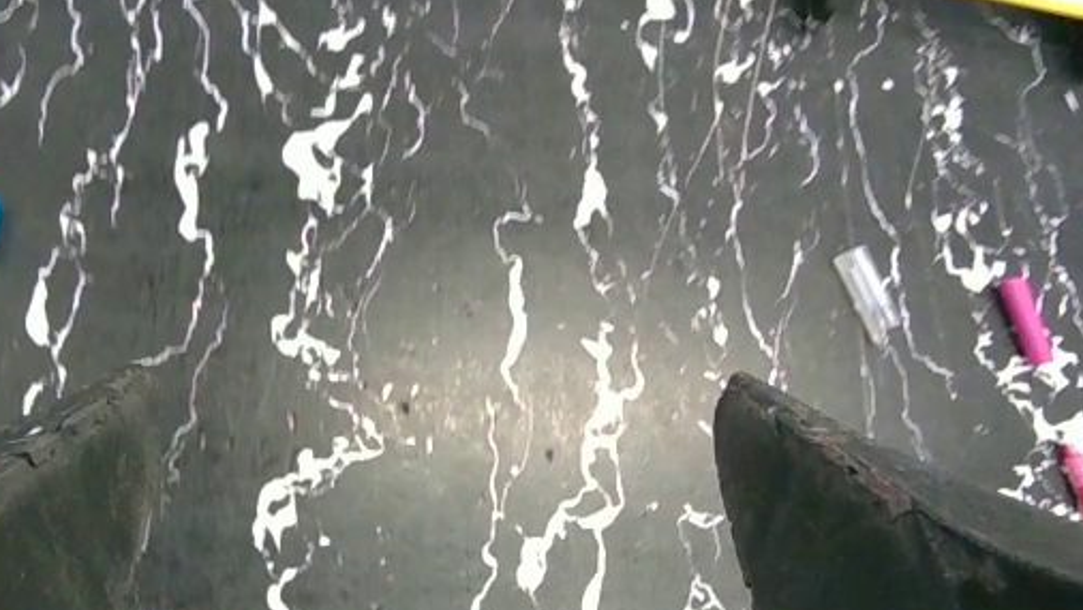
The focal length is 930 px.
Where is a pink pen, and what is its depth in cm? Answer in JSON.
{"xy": [1017, 292], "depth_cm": 42.9}
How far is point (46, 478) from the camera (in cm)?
10.6
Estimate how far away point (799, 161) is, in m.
0.440
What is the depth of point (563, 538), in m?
0.382
